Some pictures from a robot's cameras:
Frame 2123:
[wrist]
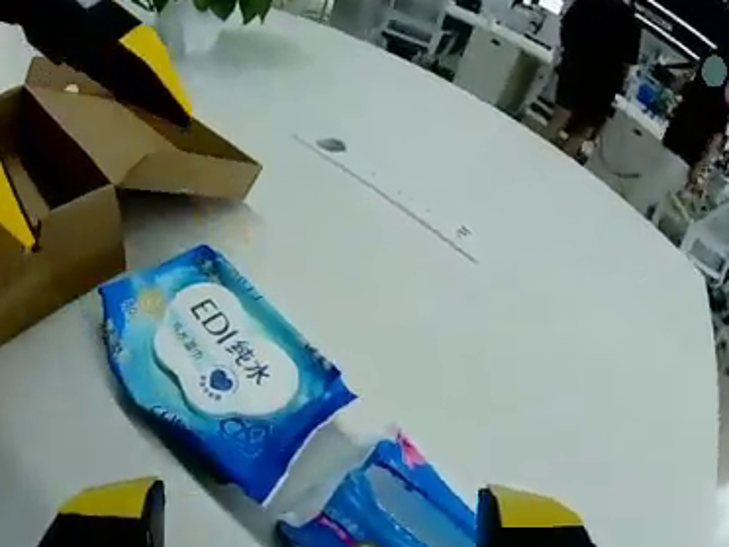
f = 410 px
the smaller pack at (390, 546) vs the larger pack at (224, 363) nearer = The smaller pack
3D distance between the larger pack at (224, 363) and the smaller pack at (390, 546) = 0.152 metres
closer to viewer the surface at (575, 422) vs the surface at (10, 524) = The surface at (10, 524)
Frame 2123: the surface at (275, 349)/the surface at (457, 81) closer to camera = The surface at (275, 349)
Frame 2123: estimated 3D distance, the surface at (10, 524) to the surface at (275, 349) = 0.223 metres
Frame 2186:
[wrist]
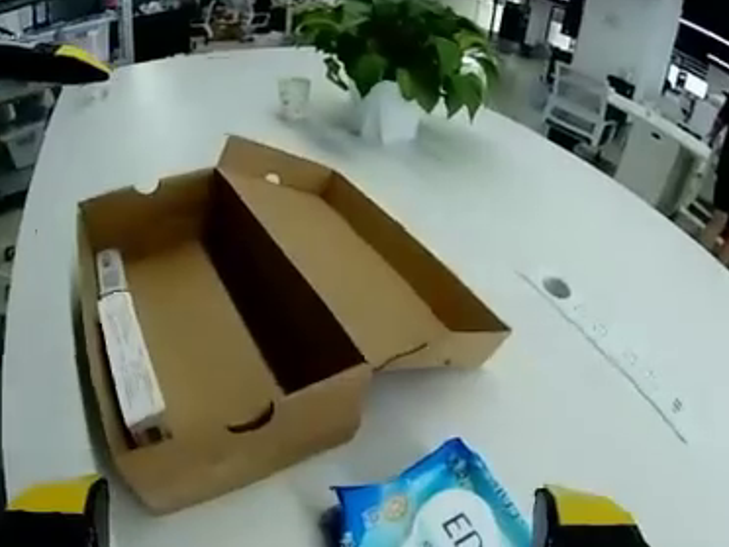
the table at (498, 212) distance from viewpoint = 0.614 metres
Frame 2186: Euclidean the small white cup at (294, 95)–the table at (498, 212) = 0.474 metres
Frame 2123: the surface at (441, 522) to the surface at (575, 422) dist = 0.224 metres
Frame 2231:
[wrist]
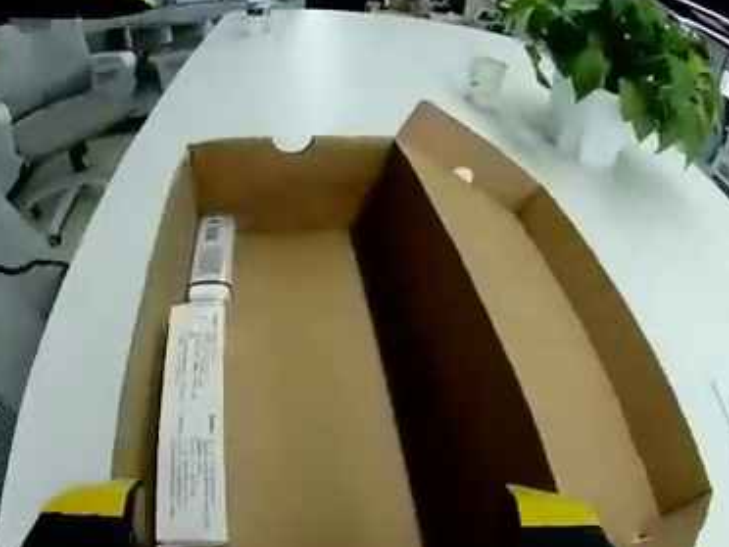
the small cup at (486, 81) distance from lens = 0.643 metres
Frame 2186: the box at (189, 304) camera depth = 0.367 metres
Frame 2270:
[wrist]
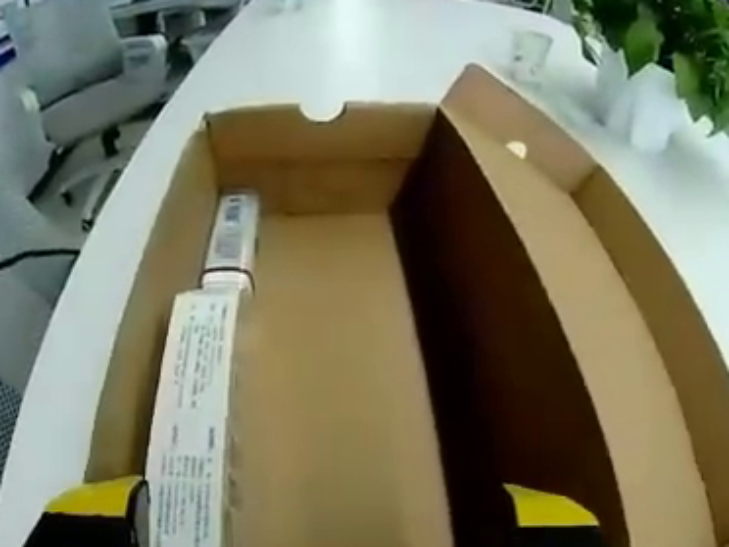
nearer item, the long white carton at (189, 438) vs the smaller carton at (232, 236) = The long white carton
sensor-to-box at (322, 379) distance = 0.211 metres
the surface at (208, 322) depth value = 0.156 metres
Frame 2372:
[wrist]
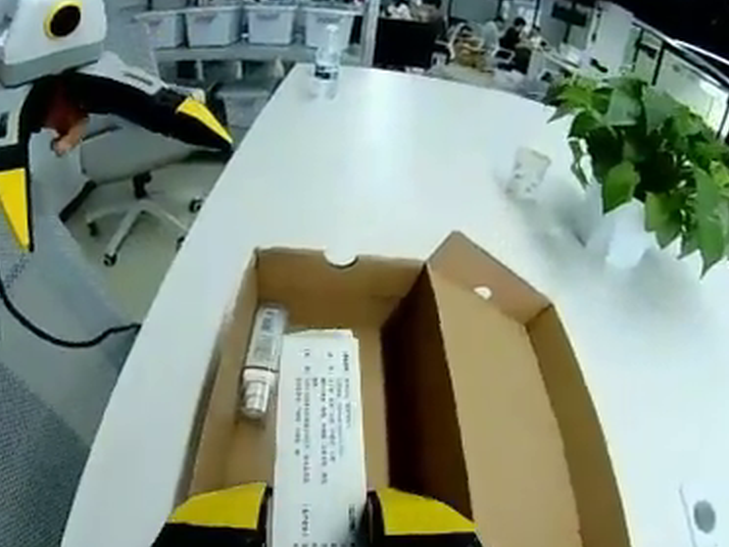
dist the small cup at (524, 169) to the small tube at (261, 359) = 0.600 metres
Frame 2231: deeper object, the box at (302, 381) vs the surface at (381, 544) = The box at (302, 381)
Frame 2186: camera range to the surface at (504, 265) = 0.504 metres
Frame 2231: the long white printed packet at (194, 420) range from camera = 0.150 metres
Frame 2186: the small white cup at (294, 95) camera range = 0.789 metres
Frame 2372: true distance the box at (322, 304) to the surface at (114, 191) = 1.991 metres
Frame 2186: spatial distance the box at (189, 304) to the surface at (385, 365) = 0.222 metres
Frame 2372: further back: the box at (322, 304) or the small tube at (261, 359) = The box
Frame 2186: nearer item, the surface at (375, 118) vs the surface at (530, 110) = The surface at (375, 118)
